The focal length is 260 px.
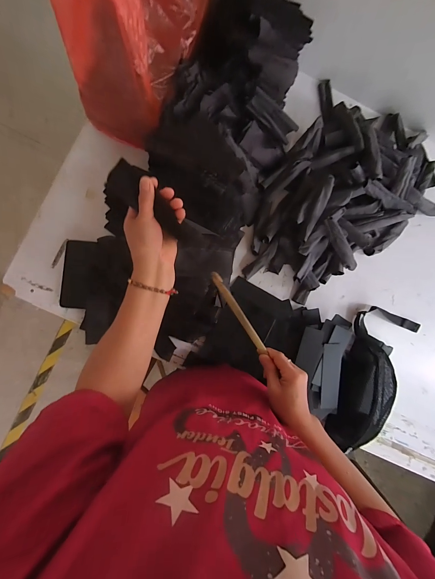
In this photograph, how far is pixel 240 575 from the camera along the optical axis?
0.605ft

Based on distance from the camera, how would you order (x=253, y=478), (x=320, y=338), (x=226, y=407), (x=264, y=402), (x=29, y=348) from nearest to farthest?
(x=253, y=478) → (x=226, y=407) → (x=264, y=402) → (x=320, y=338) → (x=29, y=348)

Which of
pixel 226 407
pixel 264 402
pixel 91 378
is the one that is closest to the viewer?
pixel 91 378

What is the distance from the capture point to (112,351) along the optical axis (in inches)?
13.81

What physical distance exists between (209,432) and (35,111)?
2.129m

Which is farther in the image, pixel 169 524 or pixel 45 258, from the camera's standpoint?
pixel 45 258

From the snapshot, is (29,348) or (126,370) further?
(29,348)

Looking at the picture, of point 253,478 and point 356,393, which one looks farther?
point 356,393

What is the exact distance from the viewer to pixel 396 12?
0.591m

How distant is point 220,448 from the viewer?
27.5 centimetres

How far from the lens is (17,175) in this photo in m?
1.688

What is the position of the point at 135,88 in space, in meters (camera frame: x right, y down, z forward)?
(-0.161, -0.396, 0.509)

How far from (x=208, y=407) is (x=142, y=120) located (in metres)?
0.590

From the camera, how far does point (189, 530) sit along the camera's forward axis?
20.2cm

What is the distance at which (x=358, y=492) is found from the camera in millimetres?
369

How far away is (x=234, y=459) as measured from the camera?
0.872 ft

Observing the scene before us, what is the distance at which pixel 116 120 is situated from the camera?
0.583 m

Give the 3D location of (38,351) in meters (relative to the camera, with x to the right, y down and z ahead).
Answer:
(-1.066, 0.369, 1.540)

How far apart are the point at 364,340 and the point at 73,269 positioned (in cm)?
76.3

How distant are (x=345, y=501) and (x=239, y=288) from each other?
0.460 metres

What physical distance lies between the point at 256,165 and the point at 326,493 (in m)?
0.656

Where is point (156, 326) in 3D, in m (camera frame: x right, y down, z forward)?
(-0.089, 0.054, 0.381)

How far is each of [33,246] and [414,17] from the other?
103.4 cm
